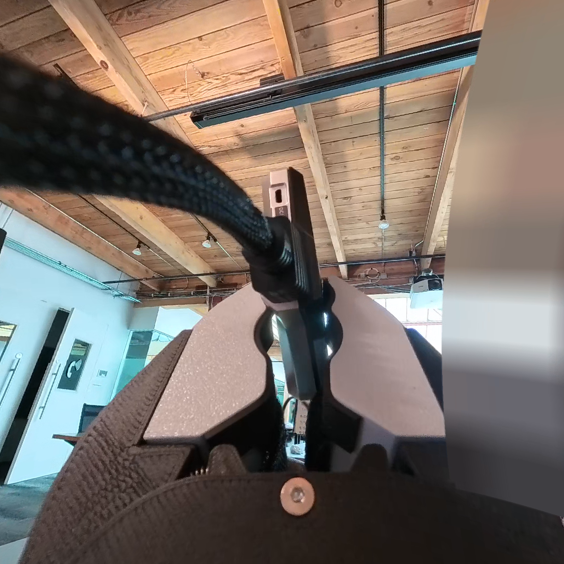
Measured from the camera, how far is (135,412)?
0.068 meters

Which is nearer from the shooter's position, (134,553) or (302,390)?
(134,553)

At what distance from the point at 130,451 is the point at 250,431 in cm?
2.6

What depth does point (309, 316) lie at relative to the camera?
4.16 inches

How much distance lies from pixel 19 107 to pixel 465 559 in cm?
8.5

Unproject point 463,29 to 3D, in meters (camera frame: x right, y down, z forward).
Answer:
(1.237, -1.684, 1.955)

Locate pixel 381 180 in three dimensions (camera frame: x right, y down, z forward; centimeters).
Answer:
(110.3, -108.3, 311.6)

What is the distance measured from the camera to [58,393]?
449.4cm

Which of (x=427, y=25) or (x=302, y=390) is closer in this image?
(x=302, y=390)

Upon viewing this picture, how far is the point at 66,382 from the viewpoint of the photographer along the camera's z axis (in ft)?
15.205

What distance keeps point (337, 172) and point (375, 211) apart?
807 millimetres

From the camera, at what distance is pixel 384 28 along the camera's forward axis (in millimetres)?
2012

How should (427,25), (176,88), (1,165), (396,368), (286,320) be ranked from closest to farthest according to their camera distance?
1. (1,165)
2. (396,368)
3. (286,320)
4. (427,25)
5. (176,88)

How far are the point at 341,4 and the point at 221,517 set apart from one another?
2.659m

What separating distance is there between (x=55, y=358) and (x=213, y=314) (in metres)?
5.536

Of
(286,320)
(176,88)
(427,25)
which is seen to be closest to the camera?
(286,320)

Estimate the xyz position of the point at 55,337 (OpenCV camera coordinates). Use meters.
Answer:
(-3.467, 0.899, 4.621)

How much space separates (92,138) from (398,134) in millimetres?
3154

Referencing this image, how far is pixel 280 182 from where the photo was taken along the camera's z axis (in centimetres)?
11.1

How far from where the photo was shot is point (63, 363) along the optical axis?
453.8cm

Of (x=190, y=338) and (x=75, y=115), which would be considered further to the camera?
(x=190, y=338)

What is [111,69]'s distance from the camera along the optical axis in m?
2.220

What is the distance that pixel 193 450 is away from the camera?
0.197 ft
